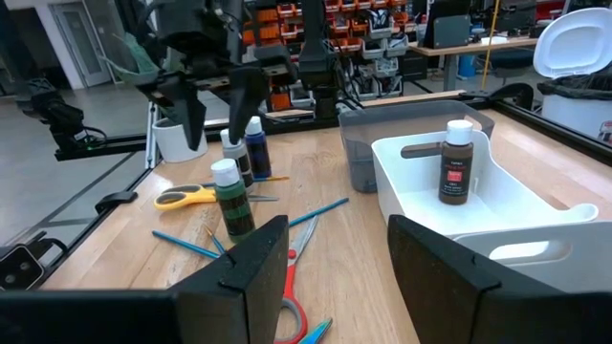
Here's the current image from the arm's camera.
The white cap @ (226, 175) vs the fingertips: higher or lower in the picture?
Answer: Higher.
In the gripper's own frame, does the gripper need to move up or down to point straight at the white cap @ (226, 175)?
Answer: Down.
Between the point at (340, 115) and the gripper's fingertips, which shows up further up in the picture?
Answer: The point at (340, 115).
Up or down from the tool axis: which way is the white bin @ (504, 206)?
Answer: Down.
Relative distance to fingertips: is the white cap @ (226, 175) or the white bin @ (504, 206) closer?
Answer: The white cap.
